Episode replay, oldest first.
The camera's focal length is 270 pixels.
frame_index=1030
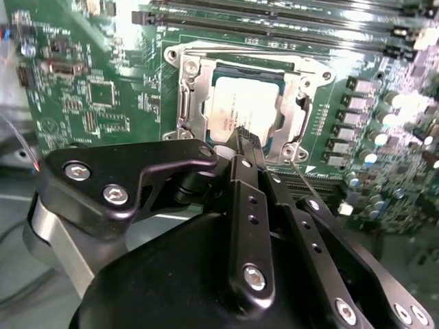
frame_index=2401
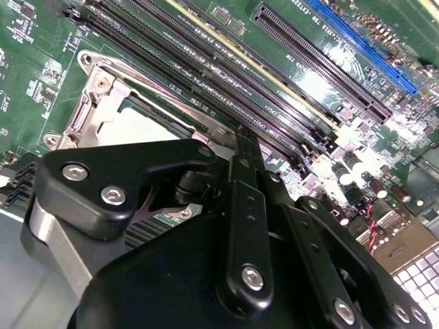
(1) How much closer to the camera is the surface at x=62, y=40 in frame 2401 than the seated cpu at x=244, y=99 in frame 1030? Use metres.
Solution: 0.030 m
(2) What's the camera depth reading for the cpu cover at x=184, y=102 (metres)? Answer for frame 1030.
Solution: 0.171 m
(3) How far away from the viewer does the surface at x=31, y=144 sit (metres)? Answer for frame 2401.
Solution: 0.164 m
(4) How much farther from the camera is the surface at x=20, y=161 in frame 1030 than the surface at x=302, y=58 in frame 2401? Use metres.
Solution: 0.094 m
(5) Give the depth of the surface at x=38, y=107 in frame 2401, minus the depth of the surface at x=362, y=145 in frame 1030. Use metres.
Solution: -0.035 m
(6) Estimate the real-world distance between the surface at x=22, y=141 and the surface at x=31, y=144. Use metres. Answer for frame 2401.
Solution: 0.006 m
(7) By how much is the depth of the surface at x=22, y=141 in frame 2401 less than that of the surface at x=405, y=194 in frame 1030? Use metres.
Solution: 0.044 m
